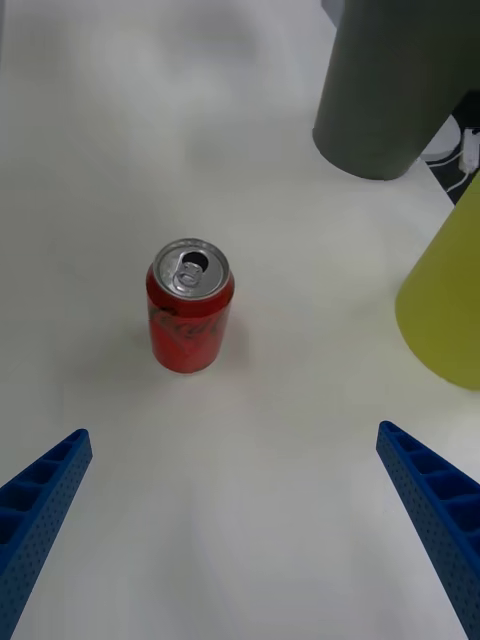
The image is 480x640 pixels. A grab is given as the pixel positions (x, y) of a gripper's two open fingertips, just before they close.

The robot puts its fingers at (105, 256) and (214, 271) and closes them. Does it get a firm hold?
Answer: No

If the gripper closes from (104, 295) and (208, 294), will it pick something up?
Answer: No

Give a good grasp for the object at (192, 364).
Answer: [[131, 290], [244, 304]]

